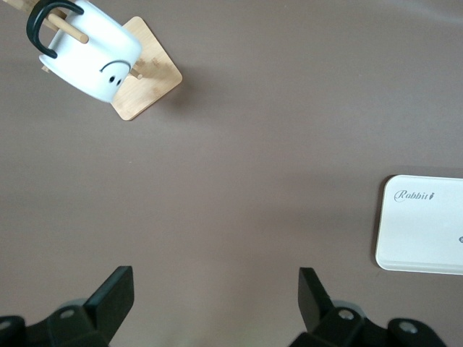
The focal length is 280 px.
Q: How far should you strafe to line up with the black loop handle?
[A] left 18.9 cm [B] right 18.9 cm
A: A
Q: Tell me whether the jaws would still fall short of the black loop handle once pushed 20 cm along their axis.
[A] Yes [B] No
A: B
Q: For the gripper to line up with the black loop handle, what vertical move in the gripper's frame is needed?
[A] down 21.4 cm [B] up 21.4 cm
A: B
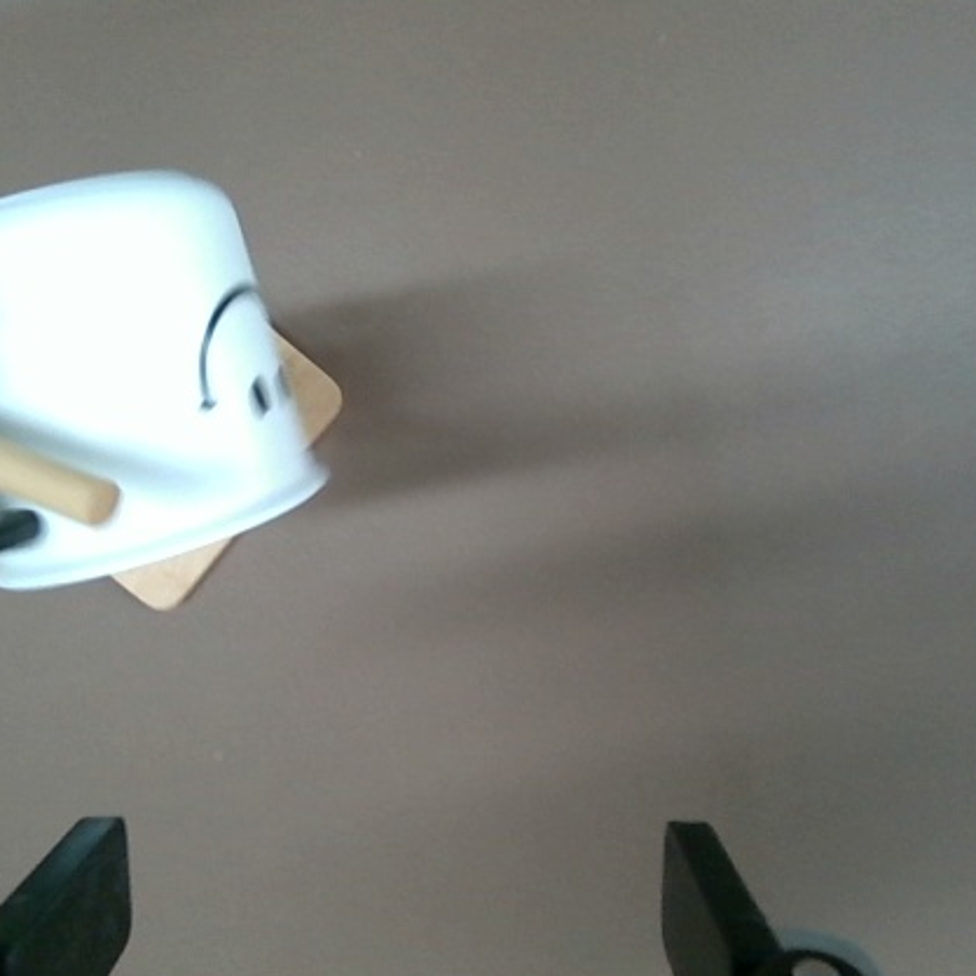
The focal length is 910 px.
Q: How far should you strafe to line up with the cup?
[A] right 7.5 cm [B] left 7.5 cm
A: B
Q: Tell me whether the jaws would still fall short of the cup once pushed 9 cm along their axis.
[A] No [B] Yes
A: A
Q: For the gripper to line up with the cup, what vertical move in the gripper's frame is needed?
[A] up 10.6 cm [B] down 10.6 cm
A: A
